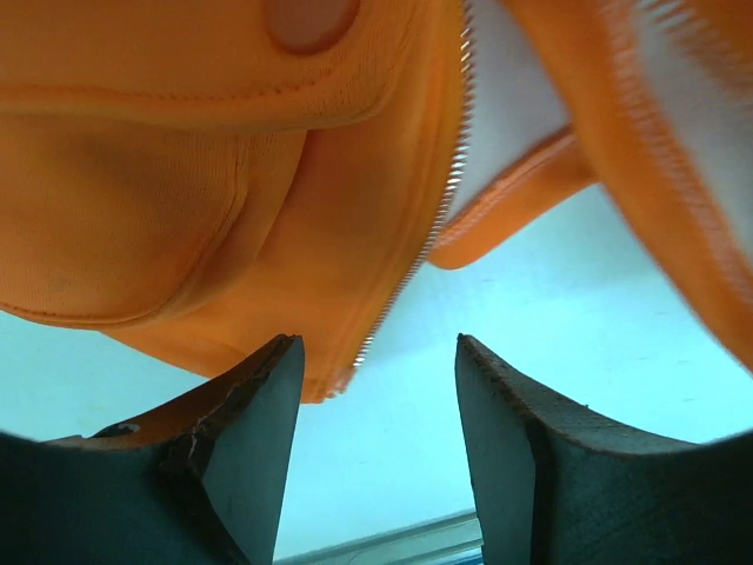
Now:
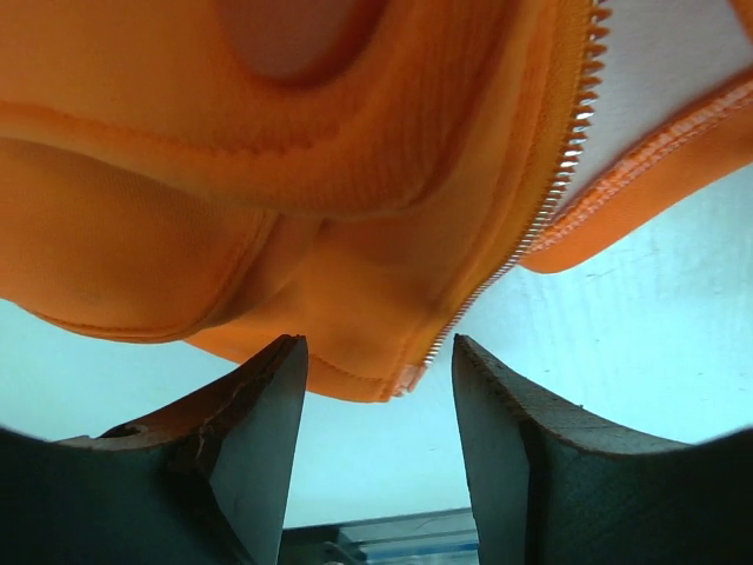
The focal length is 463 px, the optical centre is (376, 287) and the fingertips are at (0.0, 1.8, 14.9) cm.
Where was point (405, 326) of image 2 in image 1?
[339, 324]
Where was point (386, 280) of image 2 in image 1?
[321, 276]
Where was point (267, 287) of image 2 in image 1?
[228, 274]
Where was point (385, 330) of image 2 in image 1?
[321, 328]
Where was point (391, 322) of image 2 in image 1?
[326, 320]
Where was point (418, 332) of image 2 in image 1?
[350, 331]
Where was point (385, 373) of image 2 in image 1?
[320, 374]
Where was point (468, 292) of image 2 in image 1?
[393, 286]
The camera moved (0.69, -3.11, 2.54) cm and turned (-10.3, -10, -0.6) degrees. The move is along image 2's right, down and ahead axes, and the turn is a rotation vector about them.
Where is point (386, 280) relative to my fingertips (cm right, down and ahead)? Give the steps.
Same point in image 1: (321, 276)
Lens distortion: small
Corrected for the turn = (321, 276) rotated by (10.3, 10, 0.6) degrees = (403, 191)
Parallax in y = 191 - 280 = -89 px
Pixels from centre = 191 - 287 = -96 px
Depth = (focal length · move down - pixels from centre · move ahead) / parallax = (463 · (-3.11) - (-96) · 2.54) / (-89) = (-1439.93 - (-243.84)) / (-89) = -1196.09 / (-89) = 13.4 cm
Right of the camera = (x - centre x) · depth / focal length = (386 - 376) · 13.4 / 463 = 0.3 cm
Down from the camera = (y - centre y) · depth / focal length = (280 - 287) · 13.4 / 463 = -0.2 cm
Offset = (right, down, depth) - fingertips = (0.3, -0.2, 13.4) - (0.0, 1.8, 14.9) = (0.3, -2.0, -1.5) cm
Between the fingers? no
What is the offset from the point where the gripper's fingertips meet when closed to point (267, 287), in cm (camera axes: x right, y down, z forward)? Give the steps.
Same point in image 1: (228, 274)
Lens distortion: small
Corrected for the turn = (228, 274) rotated by (10.3, 10, 0.6) degrees = (312, 190)
Parallax in y = 190 - 287 = -97 px
Pixels from centre = 190 - 287 = -97 px
Depth = (focal length · move down - pixels from centre · move ahead) / parallax = (463 · (-3.11) - (-97) · 2.54) / (-97) = (-1439.93 - (-246.38)) / (-97) = -1193.55 / (-97) = 12.3 cm
Right of the camera = (x - centre x) · depth / focal length = (267 - 376) · 12.3 / 463 = -2.9 cm
Down from the camera = (y - centre y) · depth / focal length = (287 - 287) · 12.3 / 463 = 0.0 cm
Offset = (right, down, depth) - fingertips = (-2.9, 0.0, 12.3) - (0.0, 1.8, 14.9) = (-2.9, -1.8, -2.6) cm
Between the fingers? no
